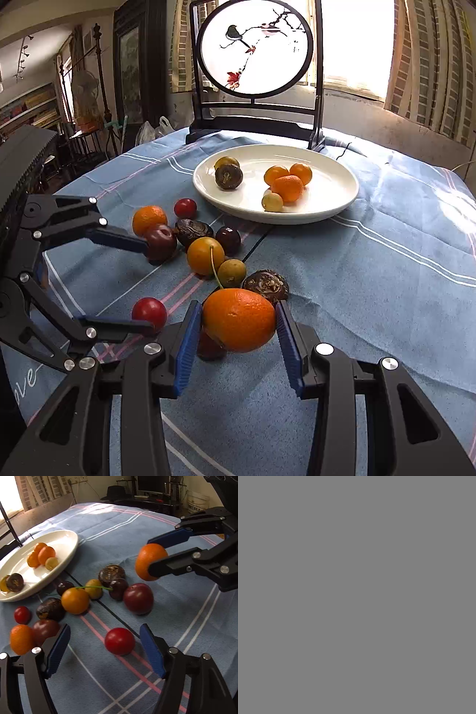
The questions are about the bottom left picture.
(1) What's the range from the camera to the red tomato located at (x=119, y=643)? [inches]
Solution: Relative to the camera, the red tomato located at (x=119, y=643) sits at a depth of 4.5 inches.
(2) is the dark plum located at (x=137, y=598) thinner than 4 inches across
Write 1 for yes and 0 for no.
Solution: 1
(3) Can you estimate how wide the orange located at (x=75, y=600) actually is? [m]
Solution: The breadth of the orange located at (x=75, y=600) is about 0.038 meters.
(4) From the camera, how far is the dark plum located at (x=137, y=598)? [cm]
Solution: Measured from the camera, the dark plum located at (x=137, y=598) is 13.6 centimeters away.
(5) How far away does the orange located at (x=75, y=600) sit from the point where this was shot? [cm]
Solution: Measured from the camera, the orange located at (x=75, y=600) is 15.4 centimeters away.
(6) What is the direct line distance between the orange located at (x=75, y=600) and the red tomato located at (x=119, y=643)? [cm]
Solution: The direct distance between the orange located at (x=75, y=600) and the red tomato located at (x=119, y=643) works out to 7.7 centimeters.
